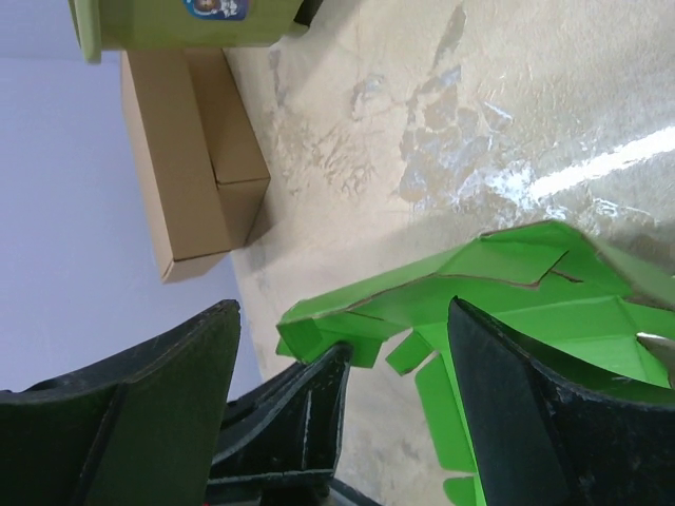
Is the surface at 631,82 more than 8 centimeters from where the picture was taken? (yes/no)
yes
